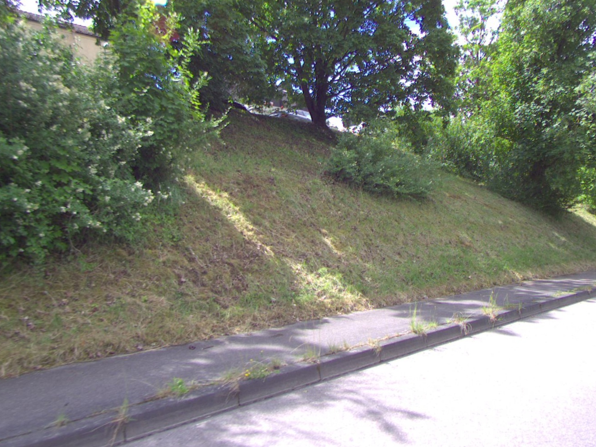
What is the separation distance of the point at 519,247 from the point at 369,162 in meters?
5.63

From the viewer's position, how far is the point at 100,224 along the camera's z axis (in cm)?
565

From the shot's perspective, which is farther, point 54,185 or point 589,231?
point 589,231

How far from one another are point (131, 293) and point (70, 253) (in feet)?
3.19

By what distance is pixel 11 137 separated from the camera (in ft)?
17.1

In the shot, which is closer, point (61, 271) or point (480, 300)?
point (61, 271)

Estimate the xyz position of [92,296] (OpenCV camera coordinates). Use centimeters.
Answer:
(-247, 84, 523)

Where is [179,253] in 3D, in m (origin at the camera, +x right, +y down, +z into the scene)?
(-1.81, 0.44, 6.69)

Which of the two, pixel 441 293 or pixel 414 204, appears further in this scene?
pixel 414 204

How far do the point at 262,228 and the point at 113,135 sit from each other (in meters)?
3.24

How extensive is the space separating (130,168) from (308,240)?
3721 millimetres

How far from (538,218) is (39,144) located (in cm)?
1926

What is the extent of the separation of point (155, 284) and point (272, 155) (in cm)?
837

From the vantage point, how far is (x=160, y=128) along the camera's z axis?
23.9 feet

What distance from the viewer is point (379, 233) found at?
1079 cm

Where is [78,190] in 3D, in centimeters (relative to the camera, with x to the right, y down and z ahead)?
(-291, -43, 578)

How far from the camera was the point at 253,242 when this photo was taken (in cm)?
800

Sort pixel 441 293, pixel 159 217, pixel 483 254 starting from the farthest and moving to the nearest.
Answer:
1. pixel 483 254
2. pixel 441 293
3. pixel 159 217

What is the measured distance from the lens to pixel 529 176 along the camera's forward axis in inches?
923

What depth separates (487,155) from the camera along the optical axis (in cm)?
2338

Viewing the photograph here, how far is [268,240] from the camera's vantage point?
27.4 feet

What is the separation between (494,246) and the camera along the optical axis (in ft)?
44.6

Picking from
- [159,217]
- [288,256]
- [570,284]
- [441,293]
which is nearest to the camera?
[159,217]
